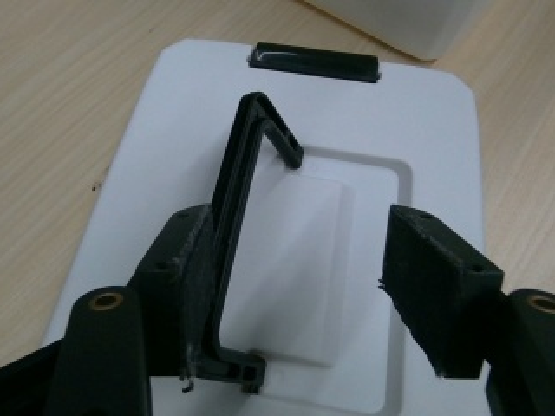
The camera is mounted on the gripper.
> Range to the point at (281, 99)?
19.5 cm.
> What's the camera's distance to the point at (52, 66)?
23.8 cm.
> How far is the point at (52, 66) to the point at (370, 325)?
24.5 cm.
